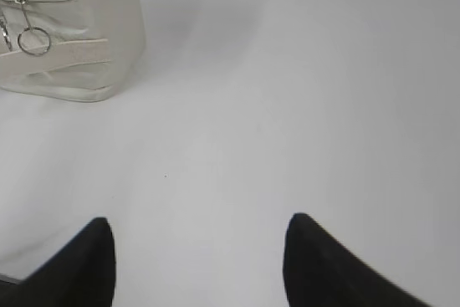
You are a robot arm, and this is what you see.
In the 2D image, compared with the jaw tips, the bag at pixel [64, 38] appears higher.
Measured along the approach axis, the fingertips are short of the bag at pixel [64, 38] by 34 centimeters.
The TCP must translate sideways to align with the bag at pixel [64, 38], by 13 centimeters left.
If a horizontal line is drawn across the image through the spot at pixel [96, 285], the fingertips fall above it.
